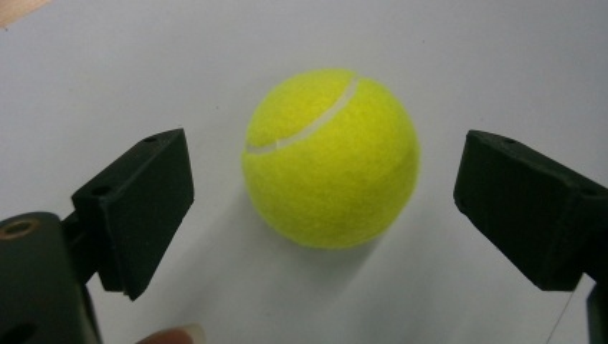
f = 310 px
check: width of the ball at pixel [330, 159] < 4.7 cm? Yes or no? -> no
